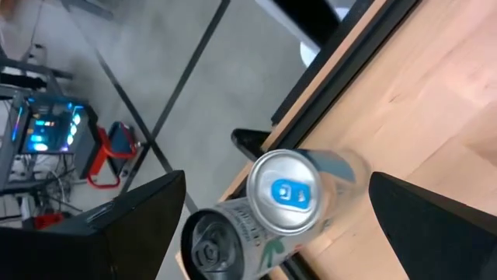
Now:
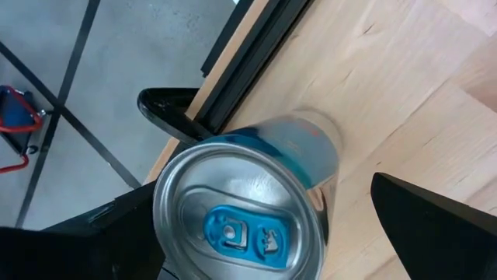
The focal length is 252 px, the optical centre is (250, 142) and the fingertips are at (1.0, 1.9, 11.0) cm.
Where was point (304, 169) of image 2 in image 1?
[319, 164]
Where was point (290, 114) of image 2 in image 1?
[331, 150]
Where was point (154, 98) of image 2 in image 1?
[241, 135]
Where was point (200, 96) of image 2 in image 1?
[271, 137]
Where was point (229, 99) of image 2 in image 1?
[291, 140]
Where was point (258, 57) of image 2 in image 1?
[314, 114]
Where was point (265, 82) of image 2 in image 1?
[318, 131]
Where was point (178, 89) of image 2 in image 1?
[256, 131]
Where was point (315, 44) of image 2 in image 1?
[355, 108]
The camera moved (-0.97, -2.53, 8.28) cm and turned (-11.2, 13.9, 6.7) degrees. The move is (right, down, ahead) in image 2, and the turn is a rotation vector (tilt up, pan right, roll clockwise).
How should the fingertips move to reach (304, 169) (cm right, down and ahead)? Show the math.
Same point in image 1: (319, 164)
Lens distortion: small
Without the rotation = (319, 164) rotated by (11.2, -13.9, -6.7) degrees = (255, 110)
Shift in y = 110 − 169 = -59 px
Pixels from centre = 110 − 142 = -32 px
Depth = (focal length × move down − pixels from centre × move ahead) ÷ shift = (252 × (-2.53) − (-32) × 8.28) ÷ (-59) = (-637.56 − (-264.96)) ÷ (-59) = -372.6 ÷ (-59) = 6.3 cm
Right of the camera = (x − centre x) × depth ÷ focal length = (304 − 250) × 6.3 ÷ 252 = 1.3 cm
Down from the camera = (y − centre y) × depth ÷ focal length = (169 − 142) × 6.3 ÷ 252 = 0.7 cm
From the fingertips = (right, down, depth) − fingertips = (1.3, 0.7, 6.3) − (1.0, 1.9, 11.0) = (0.3, -1.2, -4.7) cm
Between the fingers? no
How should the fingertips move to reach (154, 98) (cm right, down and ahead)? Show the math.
Same point in image 1: (241, 135)
Lens distortion: small
Without the rotation = (241, 135) rotated by (11.2, -13.9, -6.7) degrees = (173, 88)
Shift in x = 173 − 154 = 19 px
Pixels from centre = 173 − 250 = -77 px
Depth = (focal length × move right − pixels from centre × move ahead) ÷ shift = (252 × (-0.97) − (-77) × 8.28) ÷ 19 = (-244.44 − (-637.56)) ÷ 19 = 393.12 ÷ 19 = 20.7 cm
Right of the camera = (x − centre x) × depth ÷ focal length = (154 − 250) × 20.7 ÷ 252 = -7.9 cm
Down from the camera = (y − centre y) × depth ÷ focal length = (98 − 142) × 20.7 ÷ 252 = -3.6 cm
From the fingertips = (right, down, depth) − fingertips = (-7.9, -3.6, 20.7) − (1.0, 1.9, 11.0) = (-8.9, -5.5, 9.7) cm
Between the fingers? no
